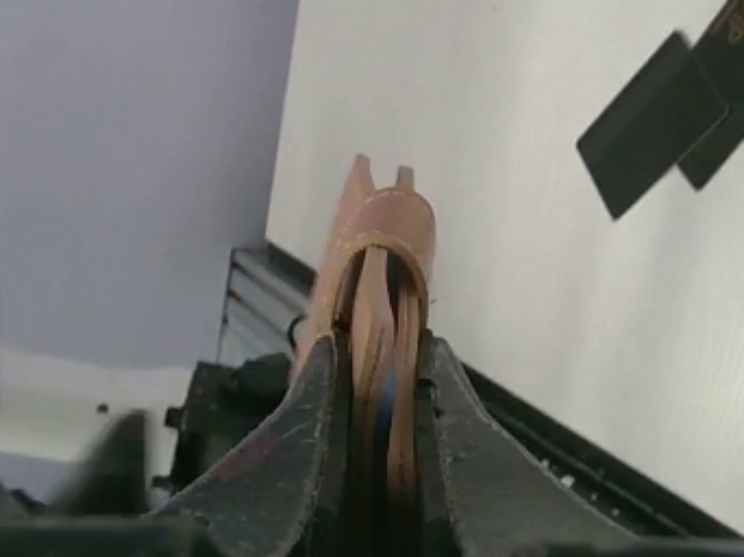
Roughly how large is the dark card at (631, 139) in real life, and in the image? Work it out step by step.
Real size ≈ 7.9 cm
Endpoints: (592, 177), (701, 73)
Size in pixels = √((701 − 592)² + (177 − 73)²) = 151 px
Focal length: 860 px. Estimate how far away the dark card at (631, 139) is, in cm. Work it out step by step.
Depth = focal length × real size / size in pixels = 860 × 7.9 / 151 = 45.0 cm
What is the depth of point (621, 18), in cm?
43.9
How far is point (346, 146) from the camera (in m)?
0.682
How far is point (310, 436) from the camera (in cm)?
9.7
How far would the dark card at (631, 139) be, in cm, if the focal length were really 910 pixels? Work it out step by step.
Depth = focal length × real size / size in pixels = 910 × 7.9 / 151 = 47.6 cm
